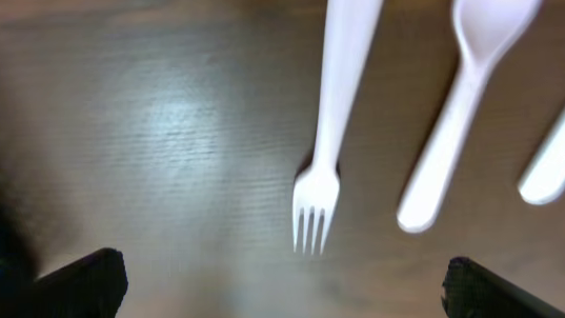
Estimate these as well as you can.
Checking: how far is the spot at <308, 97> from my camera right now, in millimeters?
163
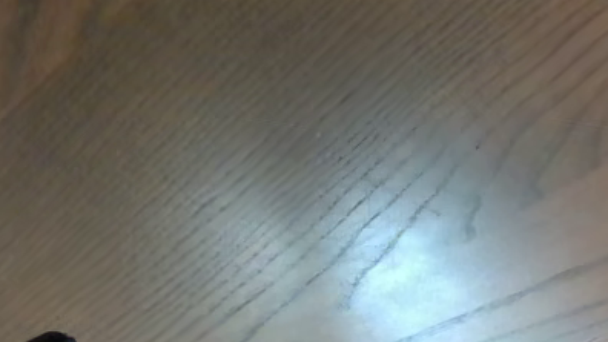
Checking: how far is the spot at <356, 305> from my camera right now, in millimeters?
261
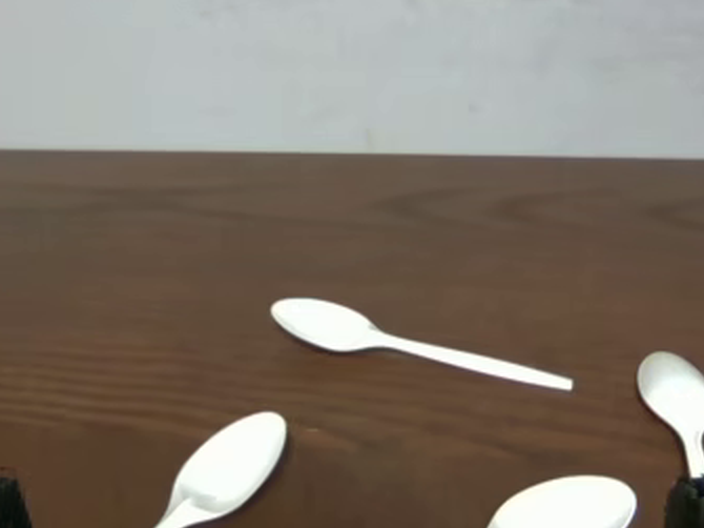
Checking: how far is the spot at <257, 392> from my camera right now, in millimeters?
355
